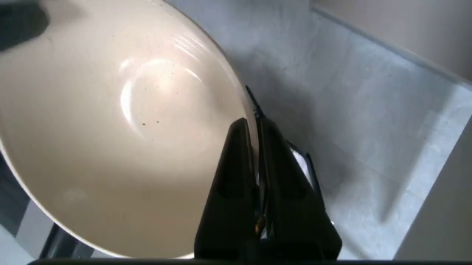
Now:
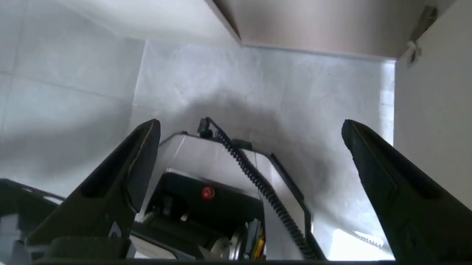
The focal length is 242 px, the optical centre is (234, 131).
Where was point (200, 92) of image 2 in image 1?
[234, 44]
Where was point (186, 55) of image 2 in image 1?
out of view
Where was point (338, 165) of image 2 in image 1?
[357, 176]
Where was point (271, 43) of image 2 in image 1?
[349, 19]
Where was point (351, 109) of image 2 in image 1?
[397, 122]
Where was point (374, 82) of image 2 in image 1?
[436, 102]
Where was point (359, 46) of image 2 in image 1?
[456, 62]
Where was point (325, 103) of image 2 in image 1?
[372, 106]
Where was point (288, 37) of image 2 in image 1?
[375, 19]
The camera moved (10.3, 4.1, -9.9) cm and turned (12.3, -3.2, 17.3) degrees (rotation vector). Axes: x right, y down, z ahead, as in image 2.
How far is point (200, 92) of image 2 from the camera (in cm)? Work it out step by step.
In image 1: (234, 44)
Lens distortion: small
Without the rotation = (234, 44) rotated by (-12.3, 3.2, -17.3) degrees = (230, 100)
Disparity in x = 230 - 200 = 30 px
Pixels from centre = 230 - 234 = -4 px
Depth = (focal length · move right - pixels from centre · move ahead) / disparity = (242 · 10.3 - (-4) · (-9.9)) / 30 = (2492.6 - 39.6) / 30 = 2453 / 30 = 81.8 cm
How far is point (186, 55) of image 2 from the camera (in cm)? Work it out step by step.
In image 1: out of view, so can't triangulate
Estimated depth ≈ 84.3 cm
